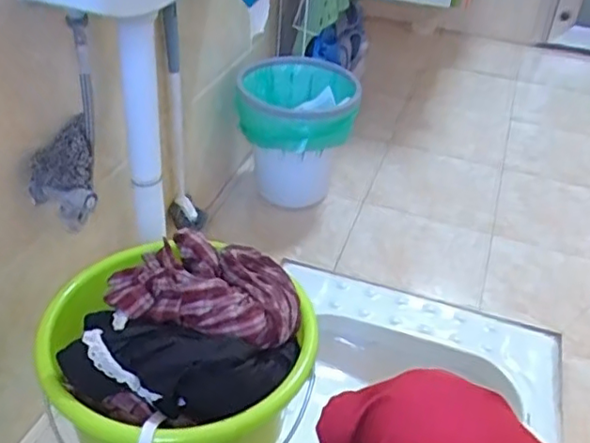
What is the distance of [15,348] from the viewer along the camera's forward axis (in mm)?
838

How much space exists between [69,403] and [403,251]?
2.720ft

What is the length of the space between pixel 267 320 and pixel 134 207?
36.5 cm

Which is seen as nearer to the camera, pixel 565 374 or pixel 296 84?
pixel 565 374

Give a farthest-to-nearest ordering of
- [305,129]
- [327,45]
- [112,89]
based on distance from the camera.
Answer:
1. [327,45]
2. [305,129]
3. [112,89]

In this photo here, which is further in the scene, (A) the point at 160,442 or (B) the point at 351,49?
(B) the point at 351,49

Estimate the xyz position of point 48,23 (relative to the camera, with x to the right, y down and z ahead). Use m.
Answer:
(-0.273, -0.219, 0.697)

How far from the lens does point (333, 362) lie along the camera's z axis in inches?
45.85

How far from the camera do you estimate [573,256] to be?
1366 millimetres

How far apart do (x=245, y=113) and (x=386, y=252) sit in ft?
1.34

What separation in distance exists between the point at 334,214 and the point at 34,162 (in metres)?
0.66

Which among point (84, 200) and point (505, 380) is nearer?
point (84, 200)

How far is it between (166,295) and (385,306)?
0.60 metres

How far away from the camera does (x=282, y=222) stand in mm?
1430

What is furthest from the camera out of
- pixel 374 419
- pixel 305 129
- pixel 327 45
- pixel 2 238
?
pixel 327 45

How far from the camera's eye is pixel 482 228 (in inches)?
54.91

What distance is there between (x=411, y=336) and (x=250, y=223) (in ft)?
1.63

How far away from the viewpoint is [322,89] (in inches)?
52.25

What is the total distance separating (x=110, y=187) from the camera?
95.9cm

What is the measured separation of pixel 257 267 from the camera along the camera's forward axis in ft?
2.53

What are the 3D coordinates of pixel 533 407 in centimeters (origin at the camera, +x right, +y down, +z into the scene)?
(39.8, 31.2, 105.2)

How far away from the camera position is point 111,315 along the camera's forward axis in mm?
711

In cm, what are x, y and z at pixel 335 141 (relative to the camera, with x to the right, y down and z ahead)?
(8.2, -16.2, 126.9)
